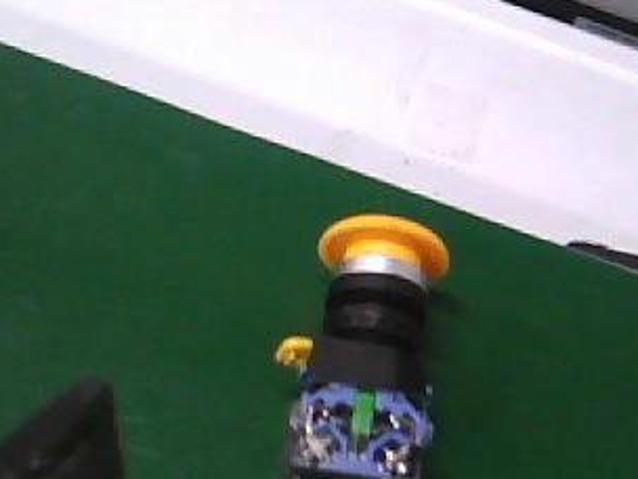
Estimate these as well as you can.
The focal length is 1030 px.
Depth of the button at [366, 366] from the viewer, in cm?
27.6
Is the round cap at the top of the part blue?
No, it's yellow-orange.
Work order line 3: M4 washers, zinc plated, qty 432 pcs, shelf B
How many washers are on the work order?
The work order lists 432 pcs of M4 washers.
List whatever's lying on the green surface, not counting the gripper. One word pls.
Pushbutton
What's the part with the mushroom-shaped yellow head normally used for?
It's pressed by hand to switch an electrical control circuit, such as starting or stopping a machine.
